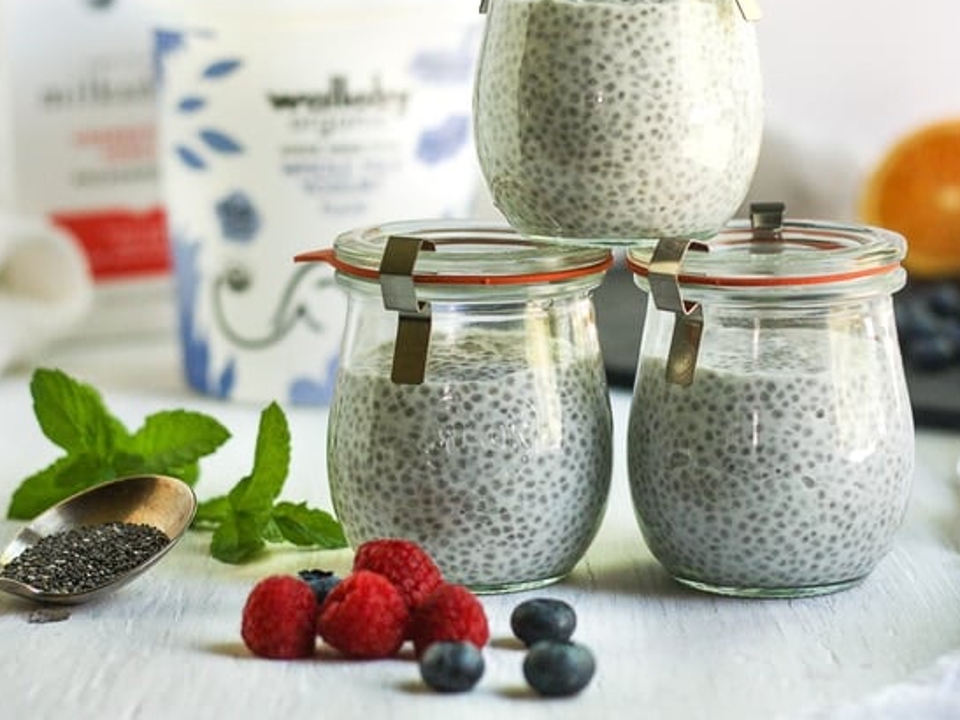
which one closer to camera, the glass jar at (771, 406) or the yogurt container at (302, 151)? Answer: The glass jar is closer.
Range to the glass jar lid at (460, 255) in cm? Answer: Roughly 70.7 cm.
Which of the orange rubber gasket at (464, 278) or the surface at (248, 127) is the shorter distance from the camera? Answer: The orange rubber gasket at (464, 278) sits closer.
Distance from the glass jar at (771, 406) to the orange rubber gasket at (464, 278) in cm? Answer: I'd say 8.0 cm.
From where the camera is, is the surface at (801, 2) the more distant one compared to the surface at (499, 453)? Answer: Yep.
For this image, determine the depth of the mint sprig at (171, 457). Report lengths in cm. Answer: Somewhere near 78.2 cm.
